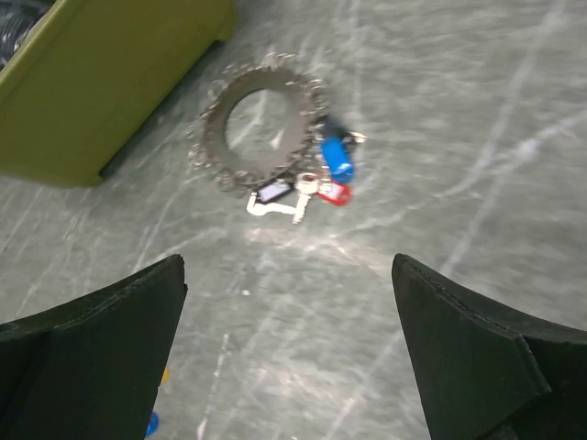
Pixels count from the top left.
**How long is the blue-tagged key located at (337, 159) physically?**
1.9 inches or so.

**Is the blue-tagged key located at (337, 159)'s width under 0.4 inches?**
nope

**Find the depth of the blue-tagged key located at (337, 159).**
Approximately 13.6 inches.

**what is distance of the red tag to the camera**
It's roughly 13.6 inches from the lens.

